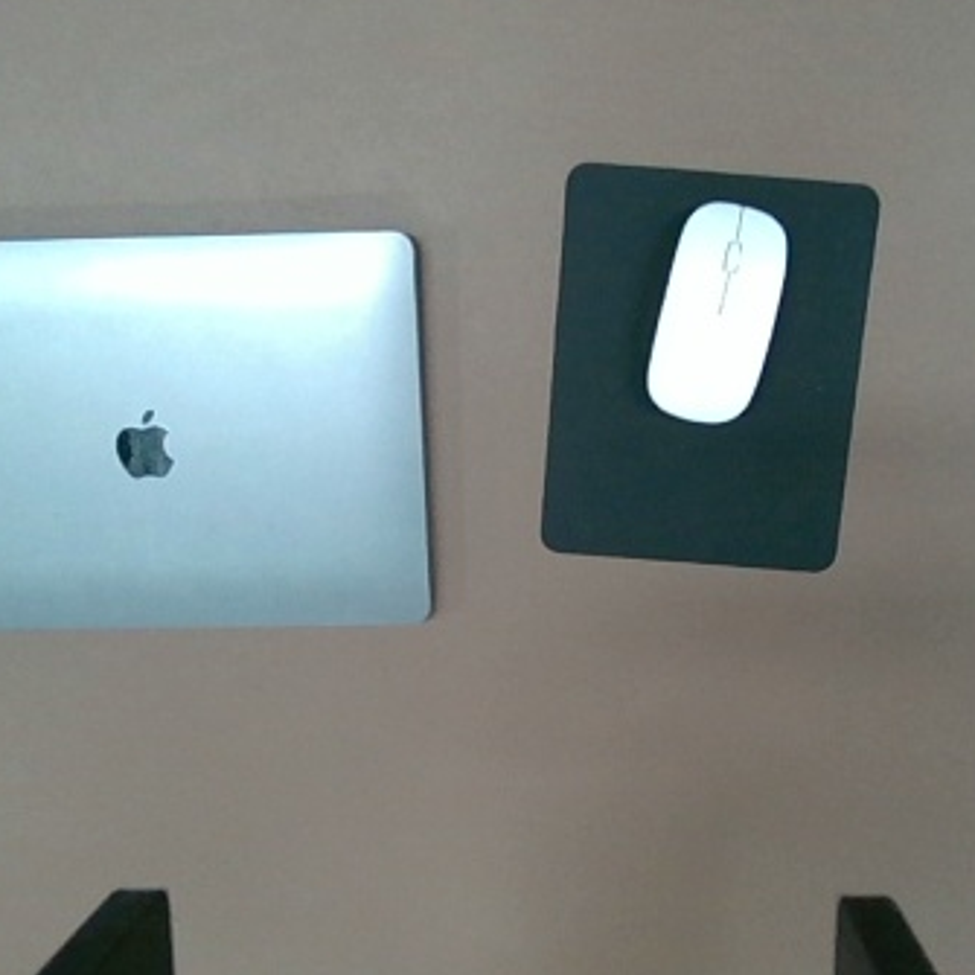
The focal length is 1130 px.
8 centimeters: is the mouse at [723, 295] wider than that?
no
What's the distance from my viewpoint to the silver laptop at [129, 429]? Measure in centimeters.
roughly 60.7 centimeters
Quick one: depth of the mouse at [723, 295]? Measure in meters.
roughly 0.574 meters
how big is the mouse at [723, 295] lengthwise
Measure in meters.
roughly 0.111 meters
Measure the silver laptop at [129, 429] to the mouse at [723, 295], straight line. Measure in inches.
roughly 12.8 inches
